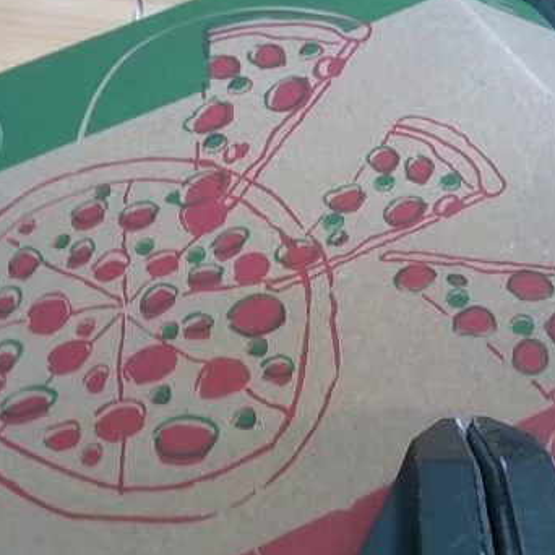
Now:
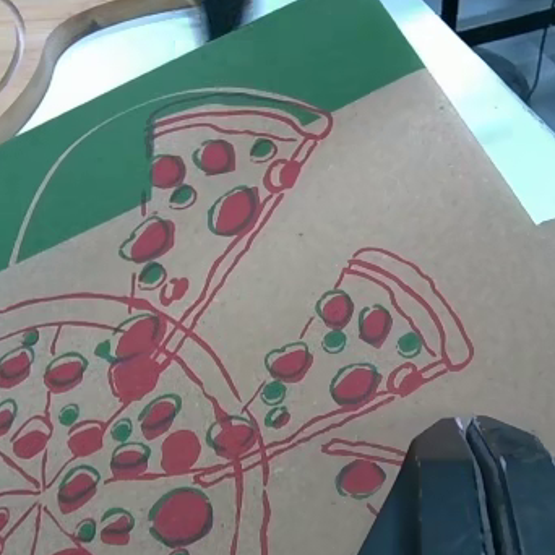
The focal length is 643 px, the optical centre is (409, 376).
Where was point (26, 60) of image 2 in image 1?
hidden
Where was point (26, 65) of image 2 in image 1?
hidden
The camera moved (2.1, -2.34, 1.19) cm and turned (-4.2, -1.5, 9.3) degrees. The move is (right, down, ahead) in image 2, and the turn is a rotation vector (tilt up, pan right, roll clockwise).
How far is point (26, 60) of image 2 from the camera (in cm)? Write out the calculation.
In image 1: hidden, so can't triangulate
Depth ≈ 29.7 cm
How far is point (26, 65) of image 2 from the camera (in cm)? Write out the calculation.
In image 1: hidden, so can't triangulate
Depth ≈ 29.5 cm
